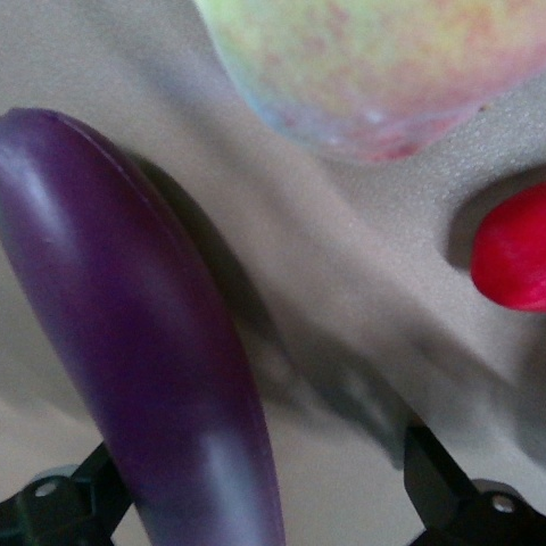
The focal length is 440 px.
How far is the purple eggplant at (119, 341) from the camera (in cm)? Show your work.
Physical size ≈ 4.1 cm
Endpoints: (65, 369), (217, 292)
Size in pixels = sqrt((217 - 65)^2 + (369 - 292)^2) = 170 px
Depth = focal length * physical size / size in pixels = 440 * 4.1 / 170 = 10.6 cm
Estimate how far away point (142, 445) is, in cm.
10.8
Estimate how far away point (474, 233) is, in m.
0.112
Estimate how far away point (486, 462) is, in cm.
13.9
